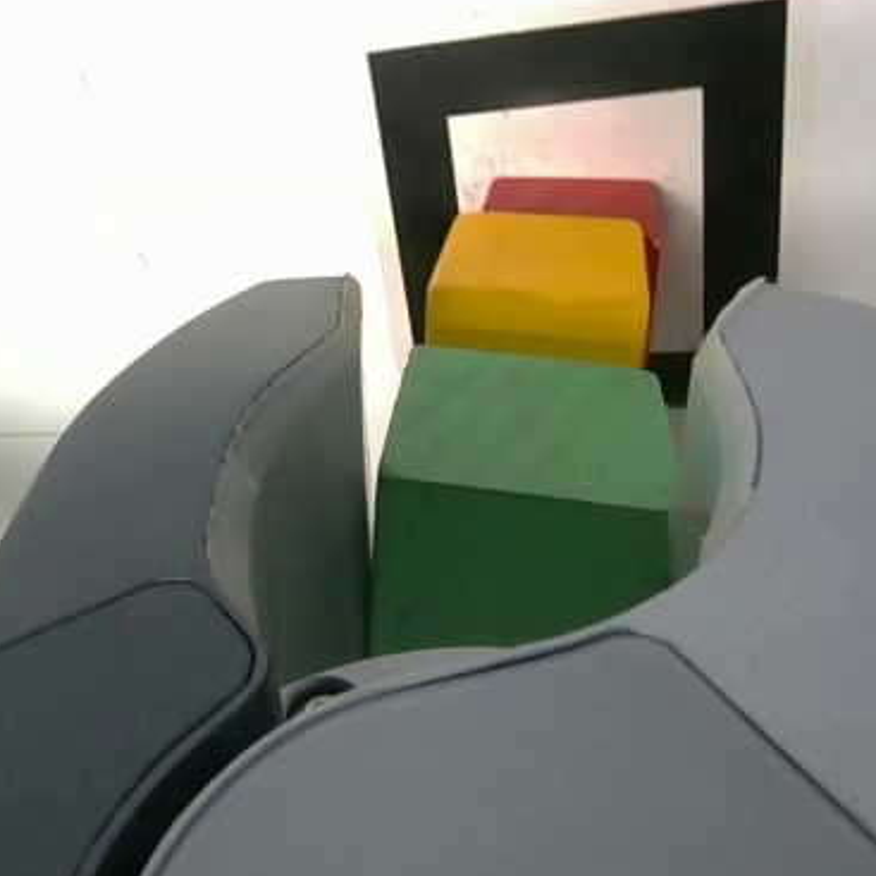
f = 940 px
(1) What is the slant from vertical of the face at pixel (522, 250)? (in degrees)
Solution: 5°
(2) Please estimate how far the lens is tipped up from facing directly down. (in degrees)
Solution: 34°
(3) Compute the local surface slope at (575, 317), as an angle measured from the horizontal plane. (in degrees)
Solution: 17°
